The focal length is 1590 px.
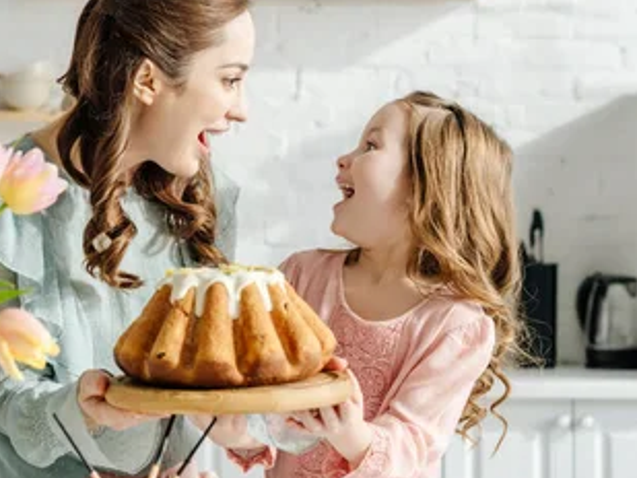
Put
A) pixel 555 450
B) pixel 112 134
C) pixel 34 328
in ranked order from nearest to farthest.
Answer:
pixel 34 328
pixel 112 134
pixel 555 450

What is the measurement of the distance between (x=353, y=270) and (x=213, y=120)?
48 cm

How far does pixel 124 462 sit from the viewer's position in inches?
81.7

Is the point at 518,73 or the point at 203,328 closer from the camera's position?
the point at 203,328

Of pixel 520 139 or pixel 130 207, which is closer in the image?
pixel 130 207

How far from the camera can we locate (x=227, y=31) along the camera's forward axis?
7.17ft

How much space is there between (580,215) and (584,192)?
67 mm

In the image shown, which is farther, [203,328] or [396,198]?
[396,198]

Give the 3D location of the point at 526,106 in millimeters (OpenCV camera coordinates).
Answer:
(600, -384, 4631)

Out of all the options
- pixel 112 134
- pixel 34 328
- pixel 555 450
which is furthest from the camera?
pixel 555 450

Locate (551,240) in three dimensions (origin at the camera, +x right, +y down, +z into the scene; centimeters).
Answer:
(67, 0, 465)

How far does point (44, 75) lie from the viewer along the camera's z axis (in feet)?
14.3

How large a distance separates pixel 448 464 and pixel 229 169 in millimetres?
1077

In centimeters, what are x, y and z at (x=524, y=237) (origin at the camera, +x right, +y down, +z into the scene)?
(59, 0, 463)

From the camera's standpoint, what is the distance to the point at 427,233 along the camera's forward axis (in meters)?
2.44

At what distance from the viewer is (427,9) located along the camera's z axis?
4600 millimetres

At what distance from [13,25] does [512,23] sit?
1435mm

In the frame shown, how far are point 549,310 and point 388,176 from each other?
6.56 ft

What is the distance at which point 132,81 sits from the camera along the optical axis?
2176 millimetres

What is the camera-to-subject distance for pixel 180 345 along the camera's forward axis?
1776 mm

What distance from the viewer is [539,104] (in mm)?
4633

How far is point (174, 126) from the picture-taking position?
219 cm

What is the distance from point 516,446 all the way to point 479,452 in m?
0.09
